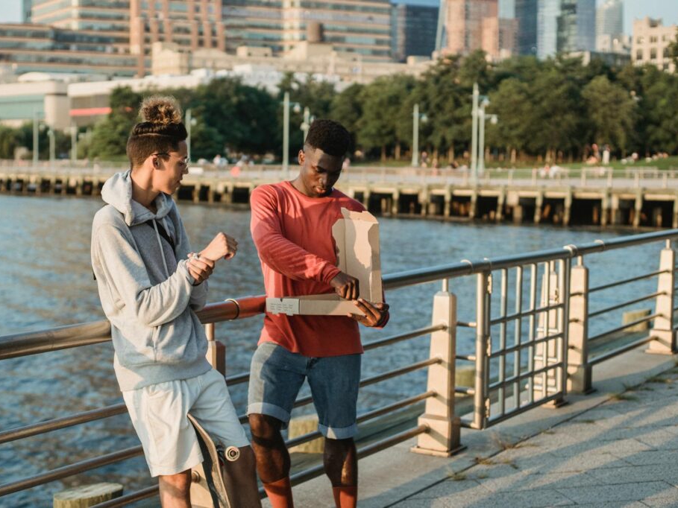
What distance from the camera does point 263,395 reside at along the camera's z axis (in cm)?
428

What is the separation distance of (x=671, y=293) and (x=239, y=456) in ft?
22.3

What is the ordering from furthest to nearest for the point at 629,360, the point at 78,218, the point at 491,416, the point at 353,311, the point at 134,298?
the point at 78,218
the point at 629,360
the point at 491,416
the point at 353,311
the point at 134,298

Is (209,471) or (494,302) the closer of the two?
(209,471)

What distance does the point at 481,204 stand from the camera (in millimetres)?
60422

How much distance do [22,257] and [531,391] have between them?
34.8m

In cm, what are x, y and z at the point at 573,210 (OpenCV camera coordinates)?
(1296, -241, 5934)

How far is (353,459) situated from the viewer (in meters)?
4.42

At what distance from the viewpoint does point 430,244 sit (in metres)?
43.3

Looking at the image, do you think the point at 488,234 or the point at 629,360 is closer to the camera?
the point at 629,360

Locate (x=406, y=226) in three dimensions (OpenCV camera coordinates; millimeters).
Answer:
(3331, -1351, 53315)

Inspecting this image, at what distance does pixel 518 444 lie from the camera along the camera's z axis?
6397 mm

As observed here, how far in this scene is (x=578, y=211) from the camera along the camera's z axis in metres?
58.5

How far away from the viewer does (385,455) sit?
6163mm

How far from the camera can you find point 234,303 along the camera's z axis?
445cm

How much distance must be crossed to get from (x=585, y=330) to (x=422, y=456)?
2.26 meters

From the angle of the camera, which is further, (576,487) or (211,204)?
(211,204)

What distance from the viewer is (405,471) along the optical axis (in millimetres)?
5800

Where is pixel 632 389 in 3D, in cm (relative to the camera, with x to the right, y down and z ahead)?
(217, 101, 795)

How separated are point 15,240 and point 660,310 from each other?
40458 millimetres

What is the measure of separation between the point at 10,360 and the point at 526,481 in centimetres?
1472

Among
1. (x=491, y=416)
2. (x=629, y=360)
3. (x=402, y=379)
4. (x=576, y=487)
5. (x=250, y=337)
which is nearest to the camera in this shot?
(x=576, y=487)

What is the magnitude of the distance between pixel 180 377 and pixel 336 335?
951mm
